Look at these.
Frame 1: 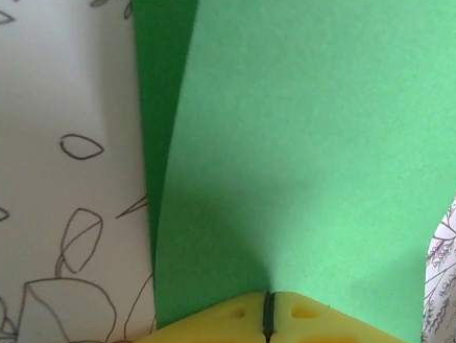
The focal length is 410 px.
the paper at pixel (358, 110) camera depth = 3.4 inches.
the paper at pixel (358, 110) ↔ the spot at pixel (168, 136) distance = 1.7 inches.
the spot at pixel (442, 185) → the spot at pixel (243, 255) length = 2.9 inches.
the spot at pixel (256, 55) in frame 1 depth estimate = 2.7 inches.
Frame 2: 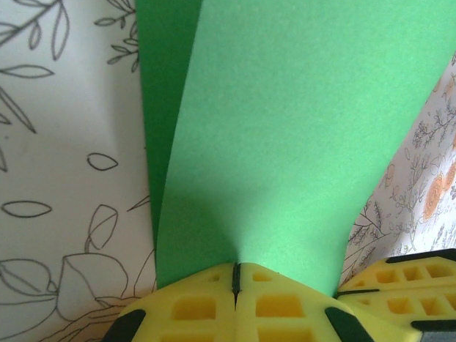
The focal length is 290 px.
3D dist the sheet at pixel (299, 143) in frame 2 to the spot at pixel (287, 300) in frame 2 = 1.9 inches.
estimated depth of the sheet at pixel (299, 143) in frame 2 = 3.6 inches.
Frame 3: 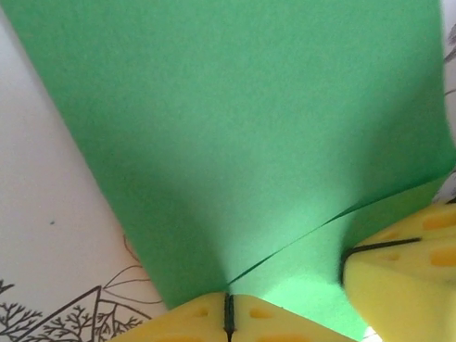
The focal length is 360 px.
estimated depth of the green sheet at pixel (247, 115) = 3.3 inches.
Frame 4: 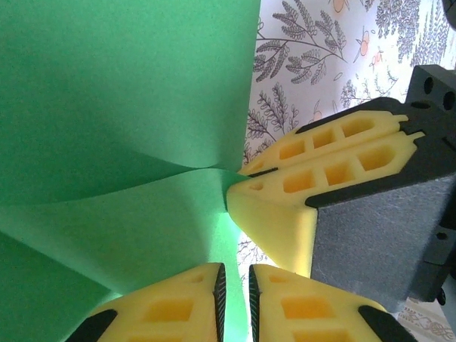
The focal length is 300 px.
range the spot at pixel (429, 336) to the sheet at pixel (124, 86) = 30.8 inches.
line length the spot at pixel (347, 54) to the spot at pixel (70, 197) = 6.4 inches.
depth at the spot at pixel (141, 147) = 3.4 inches.
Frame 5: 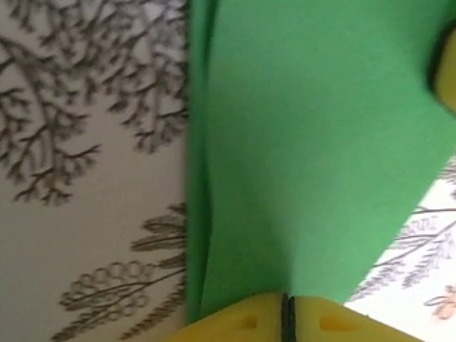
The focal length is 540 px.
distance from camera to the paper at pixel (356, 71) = 3.5 inches.
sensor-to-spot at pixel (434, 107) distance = 4.0 inches.
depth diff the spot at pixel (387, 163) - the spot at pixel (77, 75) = 1.3 inches.
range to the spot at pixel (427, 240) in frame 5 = 4.6 inches.
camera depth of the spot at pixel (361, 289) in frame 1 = 4.6 inches.
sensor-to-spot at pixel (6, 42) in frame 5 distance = 2.5 inches.
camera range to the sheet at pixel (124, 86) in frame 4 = 3.1 inches.
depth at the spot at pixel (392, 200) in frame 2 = 6.8 inches.
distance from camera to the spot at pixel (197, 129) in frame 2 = 2.7 inches.
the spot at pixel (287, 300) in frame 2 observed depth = 2.8 inches.
